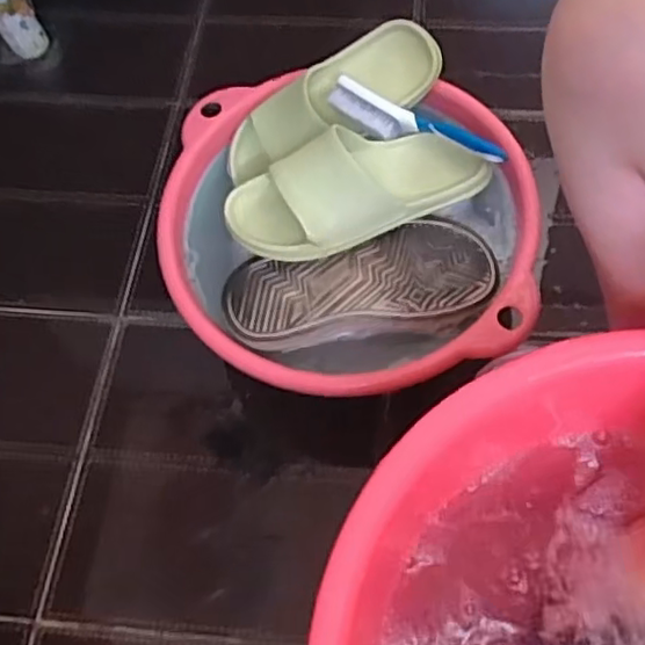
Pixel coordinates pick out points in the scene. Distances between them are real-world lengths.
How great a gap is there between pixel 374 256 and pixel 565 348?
0.26m

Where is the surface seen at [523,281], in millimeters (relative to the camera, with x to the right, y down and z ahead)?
(177, -37, 638)

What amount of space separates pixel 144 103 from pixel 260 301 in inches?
17.07

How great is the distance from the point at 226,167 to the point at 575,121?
1.395 feet

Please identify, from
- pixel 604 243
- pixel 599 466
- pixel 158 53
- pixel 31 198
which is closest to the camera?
pixel 604 243

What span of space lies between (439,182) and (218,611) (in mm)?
1366

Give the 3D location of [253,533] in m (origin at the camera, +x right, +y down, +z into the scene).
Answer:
(-0.154, 0.479, 1.770)

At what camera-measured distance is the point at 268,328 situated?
648 millimetres

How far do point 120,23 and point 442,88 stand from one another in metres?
0.50

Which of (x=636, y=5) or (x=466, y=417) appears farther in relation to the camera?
(x=466, y=417)

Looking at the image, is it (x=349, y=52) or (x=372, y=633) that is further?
(x=349, y=52)

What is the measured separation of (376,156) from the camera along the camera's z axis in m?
0.70

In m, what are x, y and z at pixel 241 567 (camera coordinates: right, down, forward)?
(-0.180, 0.557, 1.775)

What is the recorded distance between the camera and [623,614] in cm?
48.2

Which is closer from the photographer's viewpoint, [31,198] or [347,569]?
[347,569]

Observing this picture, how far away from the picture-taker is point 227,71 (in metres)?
1.03

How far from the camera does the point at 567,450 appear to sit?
52.6 cm

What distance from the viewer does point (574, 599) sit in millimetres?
497

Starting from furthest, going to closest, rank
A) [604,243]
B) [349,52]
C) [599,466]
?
[349,52], [599,466], [604,243]

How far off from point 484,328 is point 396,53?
304 millimetres

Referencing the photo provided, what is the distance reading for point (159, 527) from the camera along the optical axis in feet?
5.56

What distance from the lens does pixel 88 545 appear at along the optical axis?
1.64m

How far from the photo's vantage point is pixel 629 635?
1.551 ft
